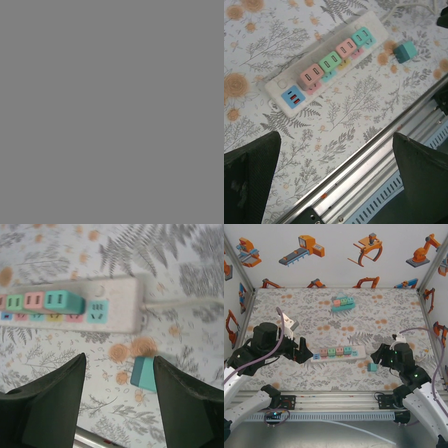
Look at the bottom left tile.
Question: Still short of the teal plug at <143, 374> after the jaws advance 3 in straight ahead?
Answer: No.

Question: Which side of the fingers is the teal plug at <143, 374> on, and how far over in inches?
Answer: 1.2 in right.

